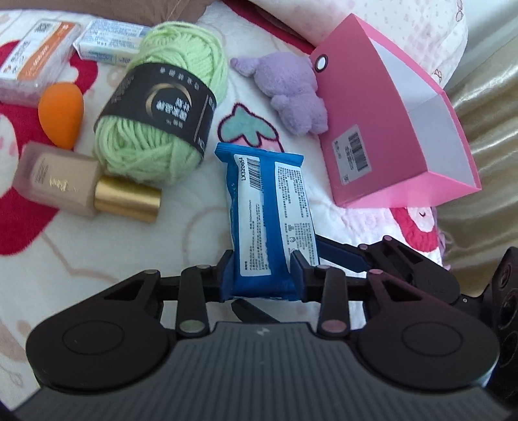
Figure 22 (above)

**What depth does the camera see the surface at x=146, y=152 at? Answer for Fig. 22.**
Around 11.7 centimetres.

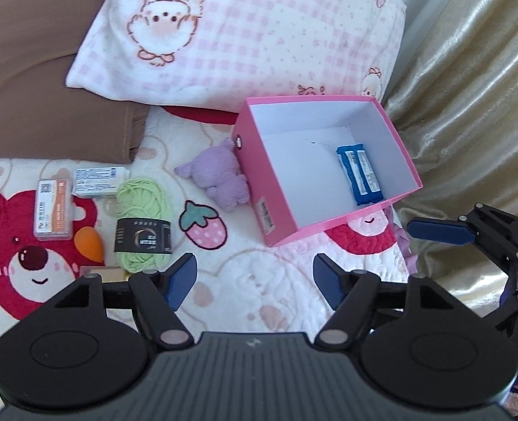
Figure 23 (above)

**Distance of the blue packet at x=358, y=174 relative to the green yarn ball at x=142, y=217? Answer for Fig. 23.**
Best guess: 38.6 centimetres.

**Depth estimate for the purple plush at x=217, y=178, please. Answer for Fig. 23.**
Somewhere near 38.9 centimetres.

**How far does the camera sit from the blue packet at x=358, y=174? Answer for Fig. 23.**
49.0 centimetres from the camera.

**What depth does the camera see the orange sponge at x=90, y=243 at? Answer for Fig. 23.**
Close to 30.9 centimetres.

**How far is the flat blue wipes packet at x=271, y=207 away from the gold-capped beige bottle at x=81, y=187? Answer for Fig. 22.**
It comes to 12.6 centimetres.

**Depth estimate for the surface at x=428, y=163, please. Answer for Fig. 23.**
Roughly 70.9 centimetres.

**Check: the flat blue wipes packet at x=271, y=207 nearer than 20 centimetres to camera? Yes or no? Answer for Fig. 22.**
yes

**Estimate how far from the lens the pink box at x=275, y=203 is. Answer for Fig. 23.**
34.8 centimetres or so.

